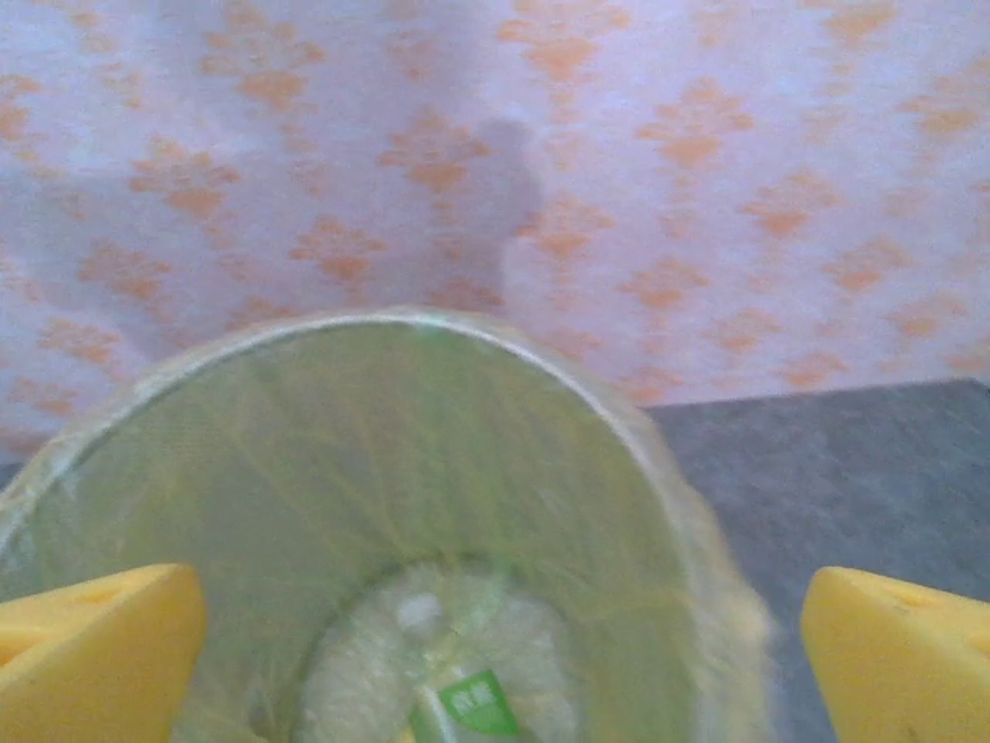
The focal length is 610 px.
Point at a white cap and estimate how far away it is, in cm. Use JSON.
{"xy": [421, 610], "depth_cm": 45.9}
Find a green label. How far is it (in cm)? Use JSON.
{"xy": [475, 705], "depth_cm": 37.5}
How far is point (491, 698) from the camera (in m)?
0.377
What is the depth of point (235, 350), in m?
0.268
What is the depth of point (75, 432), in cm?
24.4
